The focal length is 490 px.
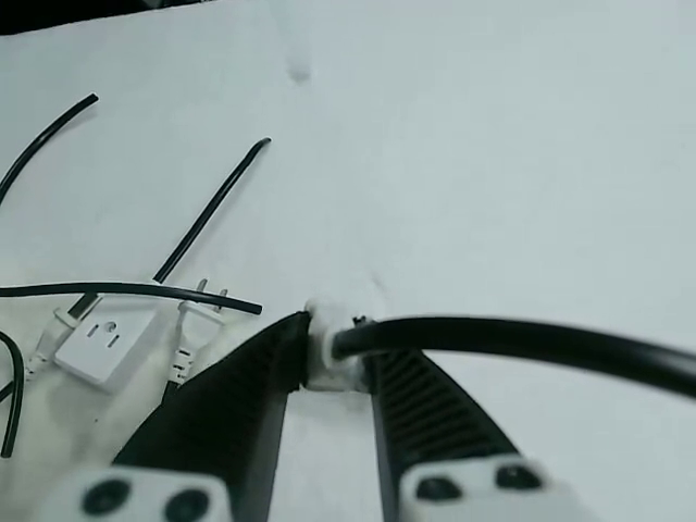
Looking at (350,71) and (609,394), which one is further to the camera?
(350,71)

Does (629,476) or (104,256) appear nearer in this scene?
(629,476)

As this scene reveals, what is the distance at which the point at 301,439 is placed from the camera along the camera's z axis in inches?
8.76

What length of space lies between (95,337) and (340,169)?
0.536 feet

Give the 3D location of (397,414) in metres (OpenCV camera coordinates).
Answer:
(0.011, 0.031, 0.096)

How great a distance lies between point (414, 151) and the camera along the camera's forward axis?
1.018 ft

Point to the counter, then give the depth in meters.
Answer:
(522, 140), 0.314 meters

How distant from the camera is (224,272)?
0.877 ft

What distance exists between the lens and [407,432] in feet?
0.30

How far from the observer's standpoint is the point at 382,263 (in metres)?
0.27

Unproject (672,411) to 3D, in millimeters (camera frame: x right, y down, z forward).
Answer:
(152, 72, 227)

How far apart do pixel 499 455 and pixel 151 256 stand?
233 mm

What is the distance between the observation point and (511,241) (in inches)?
10.84

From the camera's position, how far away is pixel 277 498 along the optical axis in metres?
0.21

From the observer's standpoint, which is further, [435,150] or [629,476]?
[435,150]

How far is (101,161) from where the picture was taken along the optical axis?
1.013ft

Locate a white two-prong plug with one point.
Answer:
[323, 326]

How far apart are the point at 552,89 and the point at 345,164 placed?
156 mm

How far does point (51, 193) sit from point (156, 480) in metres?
0.27
